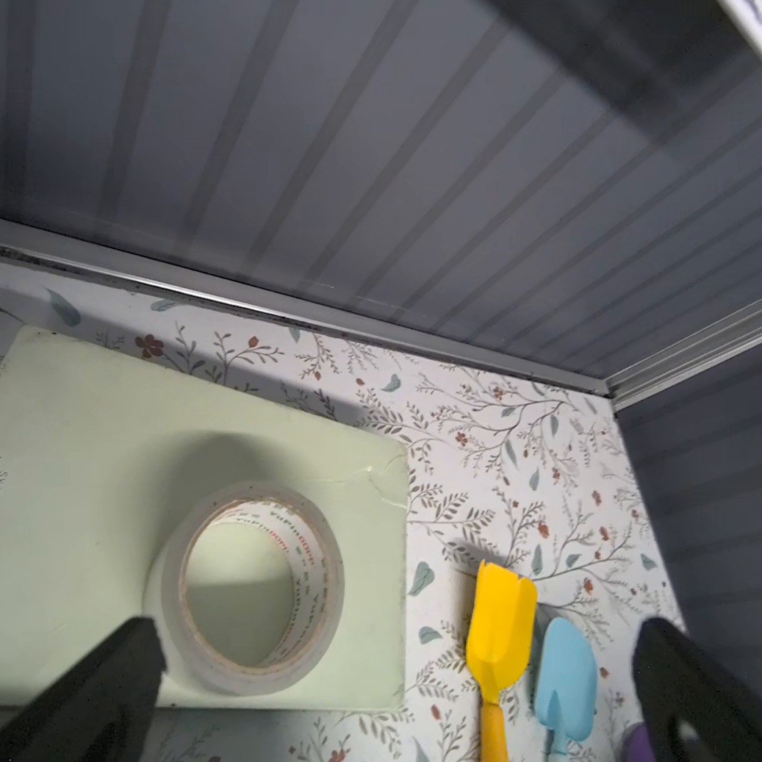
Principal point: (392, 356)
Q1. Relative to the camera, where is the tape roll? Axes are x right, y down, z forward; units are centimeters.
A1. (-7.5, 8.0, 28.6)

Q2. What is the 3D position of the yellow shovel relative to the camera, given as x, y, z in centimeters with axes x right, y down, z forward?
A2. (9.7, 19.2, 43.0)

